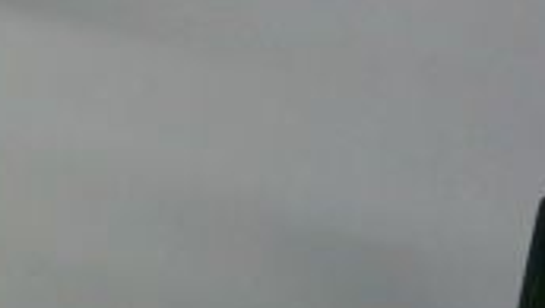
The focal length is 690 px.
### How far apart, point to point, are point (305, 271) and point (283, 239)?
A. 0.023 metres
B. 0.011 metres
B

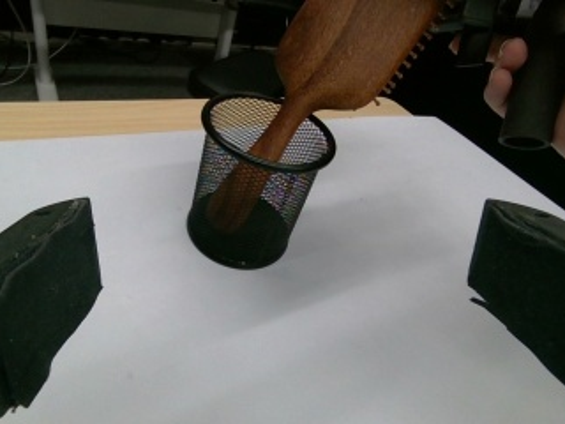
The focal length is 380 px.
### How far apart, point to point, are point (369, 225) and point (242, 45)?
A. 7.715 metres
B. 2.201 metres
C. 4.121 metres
B

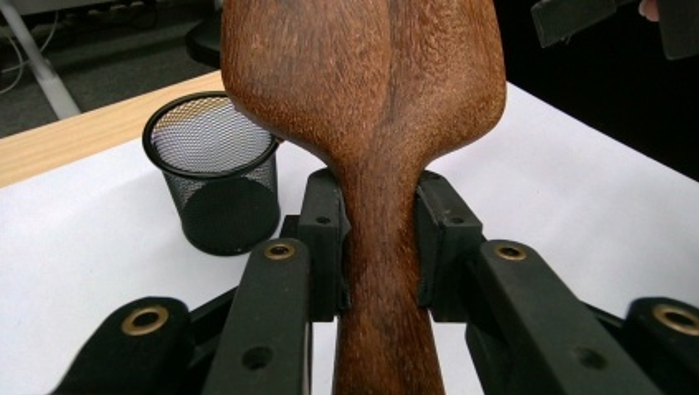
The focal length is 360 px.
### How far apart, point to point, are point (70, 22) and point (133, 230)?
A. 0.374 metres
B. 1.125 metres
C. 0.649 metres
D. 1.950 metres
D

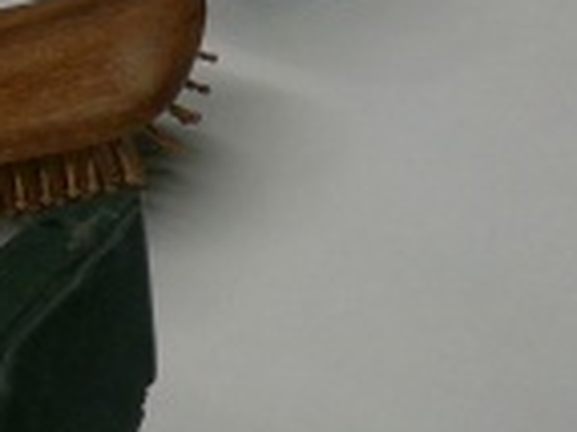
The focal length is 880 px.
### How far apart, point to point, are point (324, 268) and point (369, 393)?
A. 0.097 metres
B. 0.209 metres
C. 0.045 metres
C

